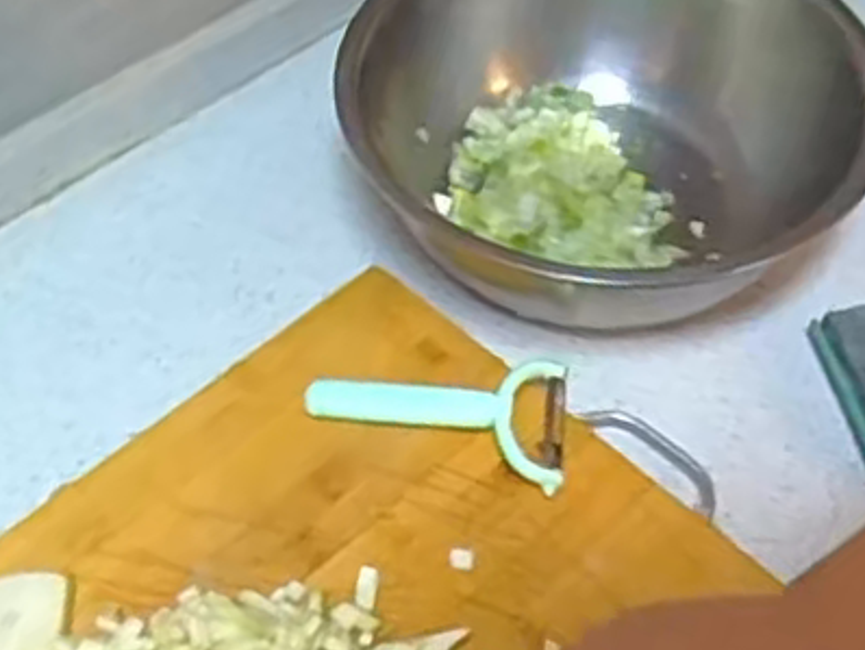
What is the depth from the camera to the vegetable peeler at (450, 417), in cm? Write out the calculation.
Edge pixels: (307, 387), (563, 473)
True size across the view ≈ 12.8 cm
Size in pixels = √((563 - 307)² + (473 - 387)²) = 270 px
Focal length ≈ 1220 px
Distance from the camera = focal length · true size / size in pixels = 1220 · 12.8 / 270 = 57.8 cm
